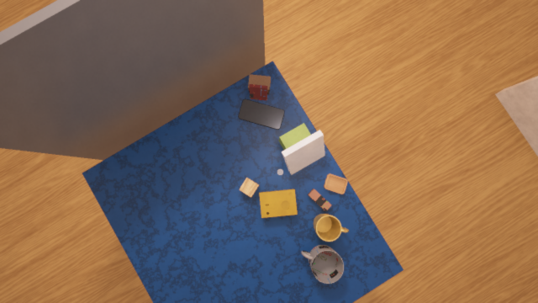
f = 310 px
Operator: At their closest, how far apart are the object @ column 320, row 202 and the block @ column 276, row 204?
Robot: 45 mm.
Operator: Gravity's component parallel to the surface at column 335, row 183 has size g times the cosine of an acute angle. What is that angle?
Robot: 90 deg.
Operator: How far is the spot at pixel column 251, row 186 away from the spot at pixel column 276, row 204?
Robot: 100 mm.
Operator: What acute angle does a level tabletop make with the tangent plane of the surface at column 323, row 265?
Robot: 0 deg.
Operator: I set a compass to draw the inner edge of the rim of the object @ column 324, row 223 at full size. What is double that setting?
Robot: 72 mm.
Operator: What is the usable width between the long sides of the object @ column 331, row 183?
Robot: 43 mm.
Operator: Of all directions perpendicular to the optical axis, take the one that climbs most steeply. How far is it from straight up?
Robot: 85 deg.
